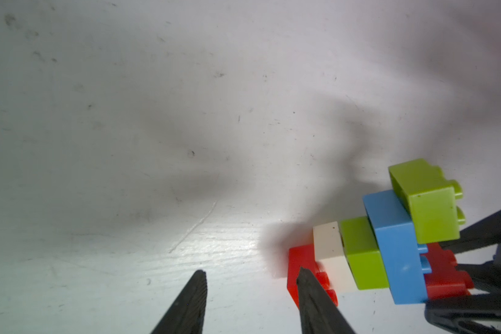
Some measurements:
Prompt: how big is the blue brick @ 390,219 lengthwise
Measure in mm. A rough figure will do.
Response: 69 mm

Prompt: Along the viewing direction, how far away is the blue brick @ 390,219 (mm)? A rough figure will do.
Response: 115 mm

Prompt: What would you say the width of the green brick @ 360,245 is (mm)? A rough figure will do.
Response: 18 mm

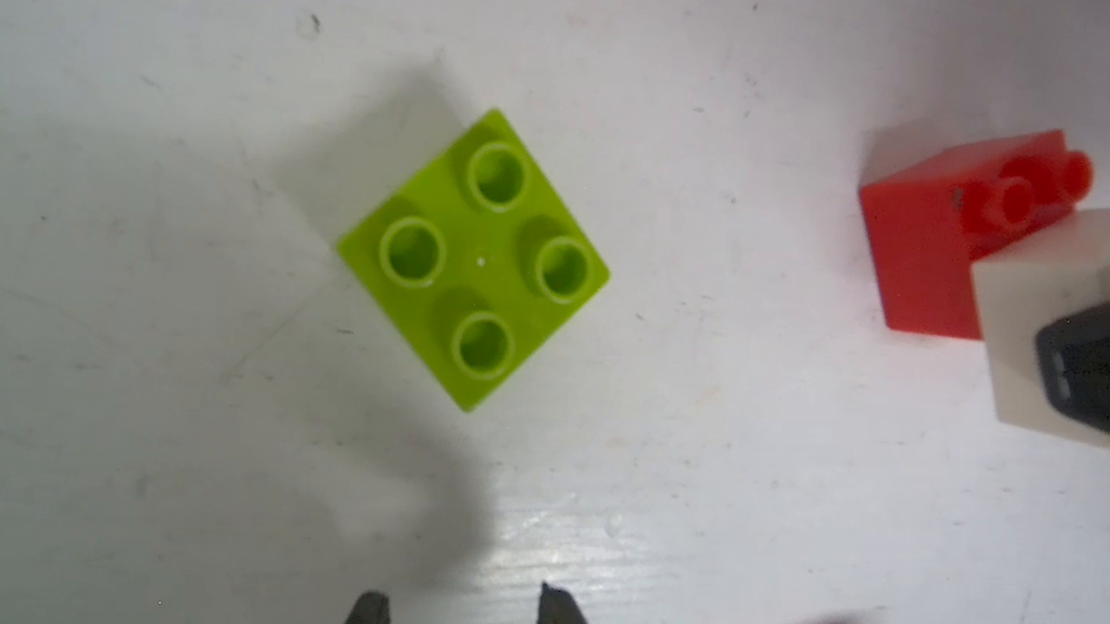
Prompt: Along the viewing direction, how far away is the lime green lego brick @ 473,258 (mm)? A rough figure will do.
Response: 86 mm

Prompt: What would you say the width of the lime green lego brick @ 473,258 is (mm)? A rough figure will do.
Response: 31 mm

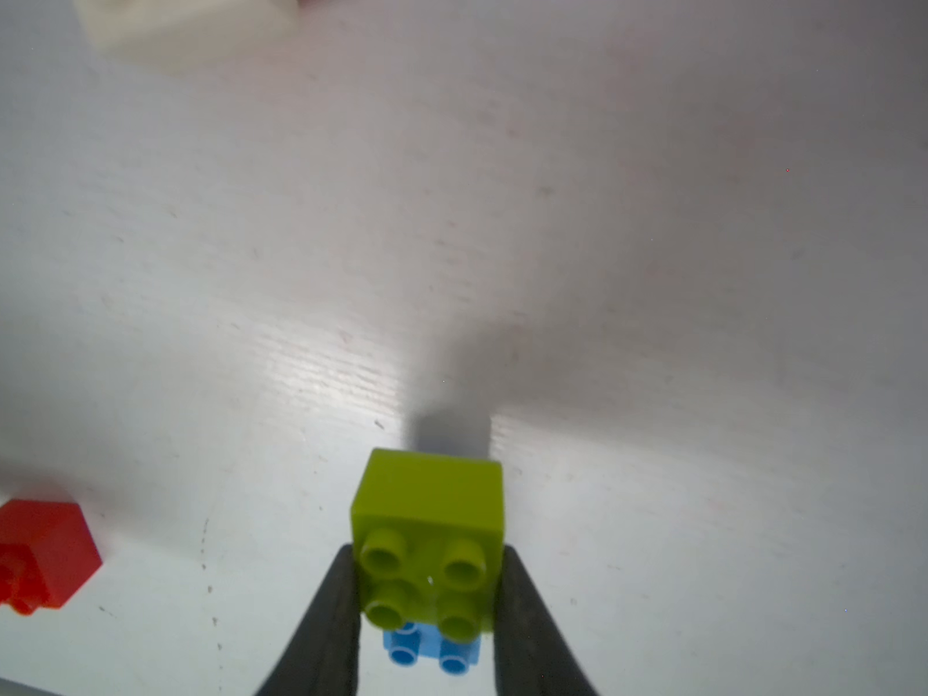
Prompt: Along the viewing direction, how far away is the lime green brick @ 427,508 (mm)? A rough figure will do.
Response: 82 mm

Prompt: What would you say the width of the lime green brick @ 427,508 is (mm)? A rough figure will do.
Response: 31 mm

